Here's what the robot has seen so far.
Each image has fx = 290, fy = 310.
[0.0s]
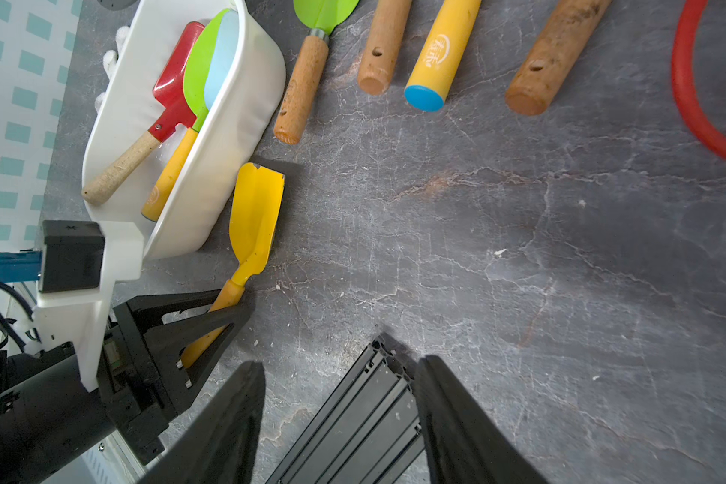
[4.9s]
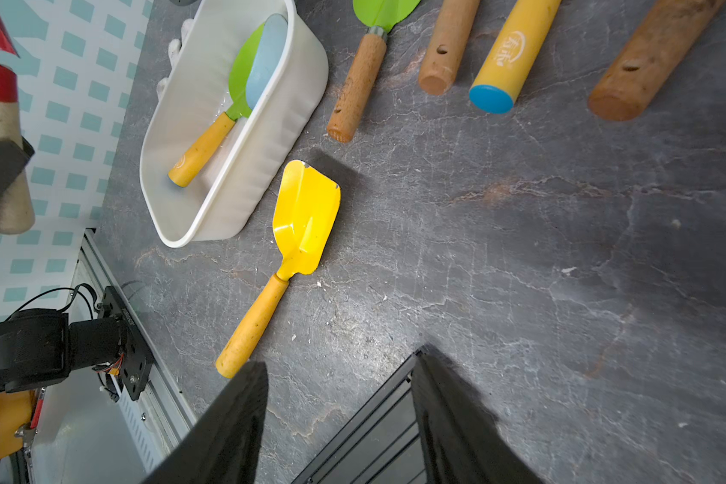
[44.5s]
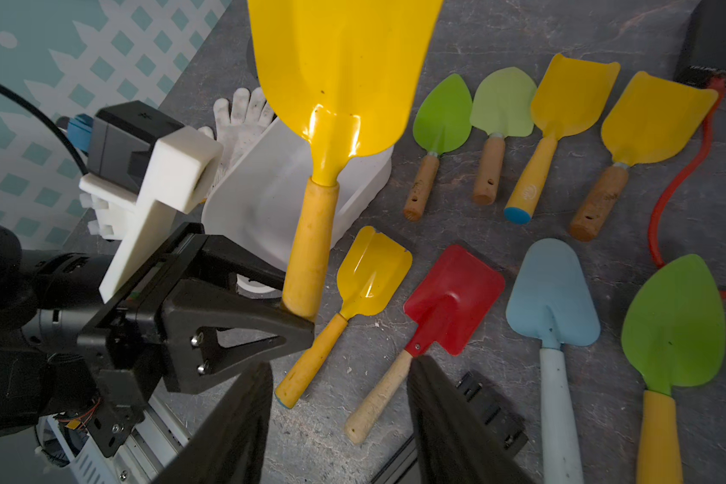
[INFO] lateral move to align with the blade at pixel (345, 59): right: 0.001 m
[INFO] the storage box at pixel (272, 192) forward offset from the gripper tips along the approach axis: 0.335 m
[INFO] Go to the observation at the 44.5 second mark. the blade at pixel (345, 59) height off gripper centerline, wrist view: up: 0.090 m
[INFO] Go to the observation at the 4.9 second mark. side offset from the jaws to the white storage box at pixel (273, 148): left: 0.063 m
